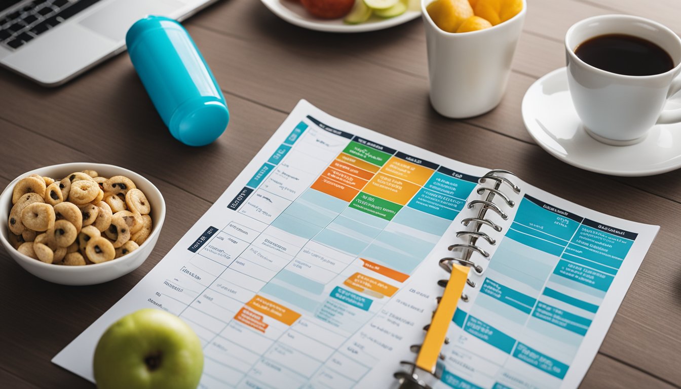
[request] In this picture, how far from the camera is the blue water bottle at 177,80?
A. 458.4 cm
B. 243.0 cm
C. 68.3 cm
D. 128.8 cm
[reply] C.
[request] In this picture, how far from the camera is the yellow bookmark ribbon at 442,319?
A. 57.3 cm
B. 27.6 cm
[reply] A.
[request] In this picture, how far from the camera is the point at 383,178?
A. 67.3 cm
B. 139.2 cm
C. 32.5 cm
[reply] A.
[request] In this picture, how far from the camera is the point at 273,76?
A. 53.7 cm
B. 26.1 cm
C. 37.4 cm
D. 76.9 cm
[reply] D.
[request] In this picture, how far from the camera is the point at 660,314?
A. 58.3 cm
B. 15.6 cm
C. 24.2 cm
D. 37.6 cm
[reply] A.
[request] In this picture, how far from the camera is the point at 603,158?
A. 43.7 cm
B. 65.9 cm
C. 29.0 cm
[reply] B.
